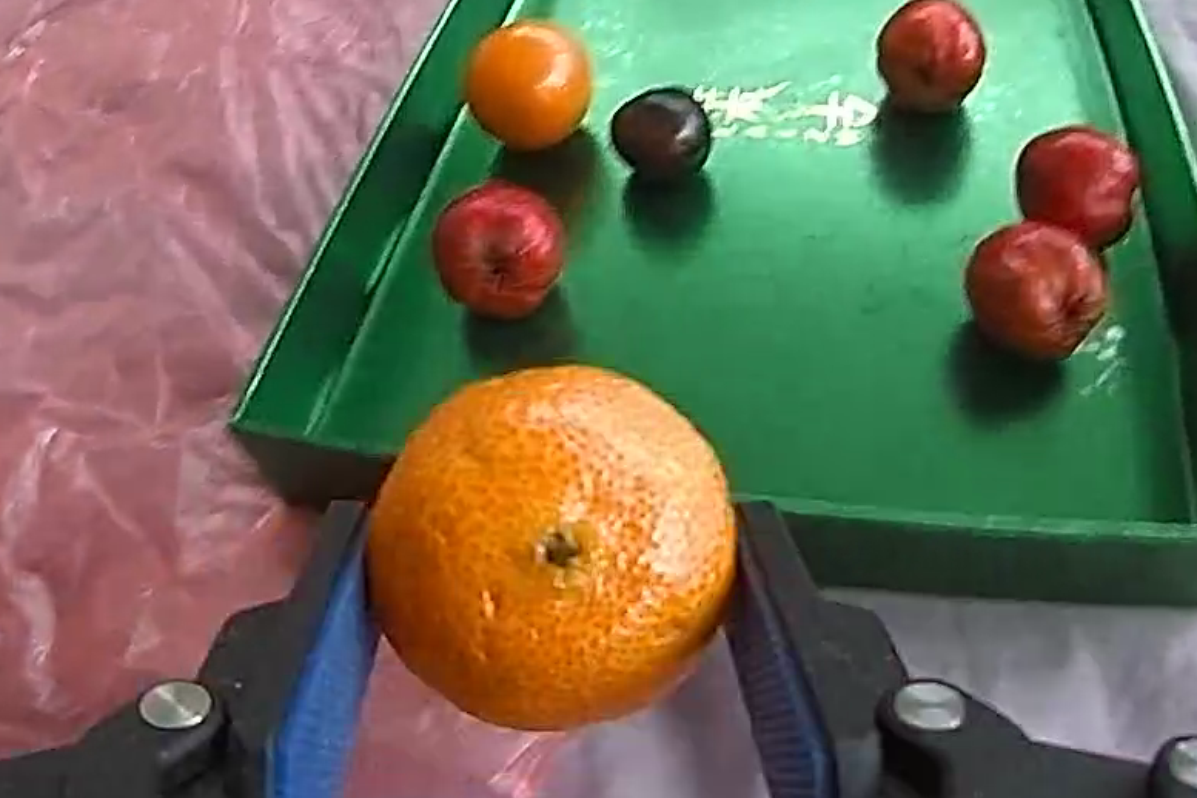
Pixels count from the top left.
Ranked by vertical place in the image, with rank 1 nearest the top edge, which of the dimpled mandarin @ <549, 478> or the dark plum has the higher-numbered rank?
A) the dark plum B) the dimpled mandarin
B) the dimpled mandarin
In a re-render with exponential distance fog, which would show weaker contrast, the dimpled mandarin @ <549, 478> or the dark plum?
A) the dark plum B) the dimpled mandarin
A) the dark plum
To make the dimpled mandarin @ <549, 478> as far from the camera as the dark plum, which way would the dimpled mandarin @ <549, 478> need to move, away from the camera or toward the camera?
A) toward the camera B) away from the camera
B) away from the camera
